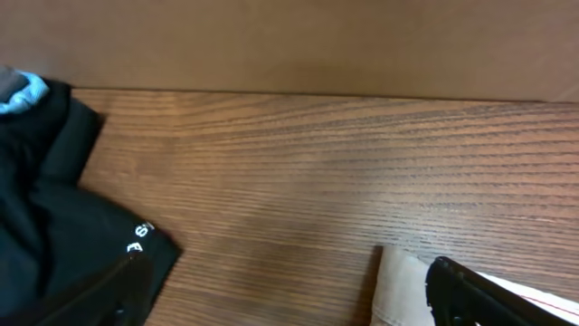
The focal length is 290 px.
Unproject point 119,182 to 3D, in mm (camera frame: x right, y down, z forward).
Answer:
(-156, 17, 267)

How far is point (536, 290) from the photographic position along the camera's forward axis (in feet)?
0.595

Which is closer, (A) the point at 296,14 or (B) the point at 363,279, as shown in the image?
(A) the point at 296,14

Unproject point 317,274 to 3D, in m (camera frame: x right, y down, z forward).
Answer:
(0.019, 0.080, 0.211)

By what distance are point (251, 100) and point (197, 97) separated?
0.054 m

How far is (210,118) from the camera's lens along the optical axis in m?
0.266

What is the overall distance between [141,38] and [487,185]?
25.6cm

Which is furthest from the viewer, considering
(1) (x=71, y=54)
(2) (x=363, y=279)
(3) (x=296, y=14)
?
(1) (x=71, y=54)

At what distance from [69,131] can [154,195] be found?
0.102 meters

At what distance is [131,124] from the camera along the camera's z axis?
282mm

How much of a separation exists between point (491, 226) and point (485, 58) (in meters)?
0.110

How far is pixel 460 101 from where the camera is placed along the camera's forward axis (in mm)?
222

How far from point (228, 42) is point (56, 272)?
0.775 ft

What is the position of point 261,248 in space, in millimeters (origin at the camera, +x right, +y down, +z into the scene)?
(-23, 65, 224)

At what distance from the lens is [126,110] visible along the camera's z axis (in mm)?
287

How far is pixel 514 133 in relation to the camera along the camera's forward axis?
8.25 inches

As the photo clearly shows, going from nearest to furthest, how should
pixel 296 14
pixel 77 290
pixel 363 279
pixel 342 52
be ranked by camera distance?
1. pixel 77 290
2. pixel 296 14
3. pixel 342 52
4. pixel 363 279

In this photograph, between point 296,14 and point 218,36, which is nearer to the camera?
point 296,14

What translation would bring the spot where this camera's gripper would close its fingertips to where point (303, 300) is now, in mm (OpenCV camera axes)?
(10, 63, 113)

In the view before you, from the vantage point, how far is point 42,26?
0.629 feet

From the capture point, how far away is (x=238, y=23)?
16.4cm

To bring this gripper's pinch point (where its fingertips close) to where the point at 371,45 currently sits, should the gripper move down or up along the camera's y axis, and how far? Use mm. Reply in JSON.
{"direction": "up", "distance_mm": 101}

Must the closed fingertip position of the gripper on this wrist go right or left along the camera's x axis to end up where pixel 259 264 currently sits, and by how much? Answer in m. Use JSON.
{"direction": "left", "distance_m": 0.023}

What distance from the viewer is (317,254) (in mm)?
215

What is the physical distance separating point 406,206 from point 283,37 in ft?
0.467

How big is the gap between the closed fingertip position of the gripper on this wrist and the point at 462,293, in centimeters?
5.0
